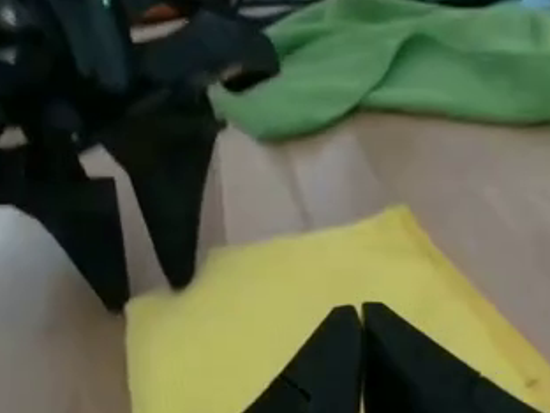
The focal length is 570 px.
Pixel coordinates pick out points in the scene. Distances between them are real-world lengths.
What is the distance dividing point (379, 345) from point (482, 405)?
0.073ft

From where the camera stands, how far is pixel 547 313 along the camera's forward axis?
231mm

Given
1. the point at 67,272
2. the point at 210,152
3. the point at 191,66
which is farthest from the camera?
the point at 67,272

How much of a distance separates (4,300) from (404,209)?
0.718 feet

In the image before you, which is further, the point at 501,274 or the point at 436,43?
the point at 436,43

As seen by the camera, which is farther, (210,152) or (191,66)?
(210,152)

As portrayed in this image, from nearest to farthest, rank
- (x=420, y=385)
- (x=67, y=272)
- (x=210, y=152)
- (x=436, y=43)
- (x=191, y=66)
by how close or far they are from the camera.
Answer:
(x=420, y=385) → (x=191, y=66) → (x=210, y=152) → (x=67, y=272) → (x=436, y=43)

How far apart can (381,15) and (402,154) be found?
174 millimetres

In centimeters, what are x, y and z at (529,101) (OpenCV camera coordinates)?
(15.8, -6.5, 34.9)

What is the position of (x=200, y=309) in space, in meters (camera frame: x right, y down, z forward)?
(-0.035, 0.048, 0.267)

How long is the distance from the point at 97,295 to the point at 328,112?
20.1cm

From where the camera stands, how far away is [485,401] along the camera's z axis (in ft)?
0.22

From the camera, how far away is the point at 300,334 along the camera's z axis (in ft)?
0.80

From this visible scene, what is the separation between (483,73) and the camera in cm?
37.7

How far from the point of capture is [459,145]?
0.35 meters

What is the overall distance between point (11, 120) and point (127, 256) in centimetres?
9.7

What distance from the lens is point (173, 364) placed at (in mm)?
244

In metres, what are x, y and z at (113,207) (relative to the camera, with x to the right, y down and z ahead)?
(-0.083, 0.001, 0.301)

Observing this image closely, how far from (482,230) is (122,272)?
0.592 feet

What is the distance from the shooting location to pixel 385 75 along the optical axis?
16.40 inches

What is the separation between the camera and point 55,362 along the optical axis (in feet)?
0.86

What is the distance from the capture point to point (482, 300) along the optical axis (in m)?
0.24

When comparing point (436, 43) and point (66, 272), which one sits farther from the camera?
point (436, 43)
